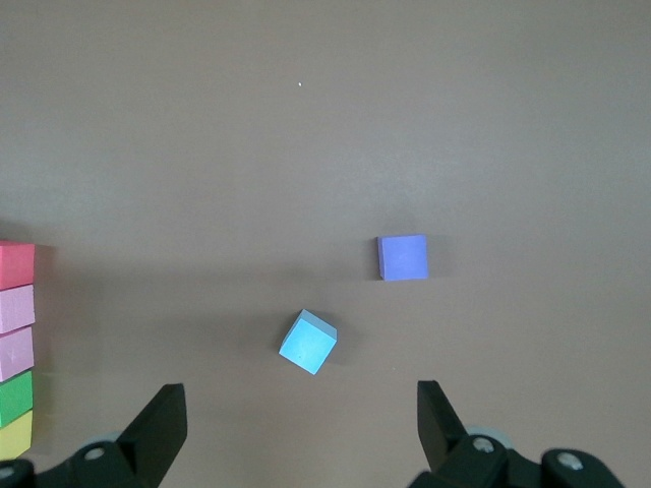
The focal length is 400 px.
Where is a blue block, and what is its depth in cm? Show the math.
Position in the image: (310, 340)
Endpoints: (296, 363), (322, 320)
Size in the image = sqrt((322 - 296)**2 + (363 - 320)**2) = 50 px
Actual size ~ 7.0 cm
Distance from the camera = focal length * actual size / size in the image = 400 * 7.0 / 50 = 56.0 cm
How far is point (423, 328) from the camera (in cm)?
60.3
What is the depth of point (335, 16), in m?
0.57
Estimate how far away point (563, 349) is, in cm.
60.1
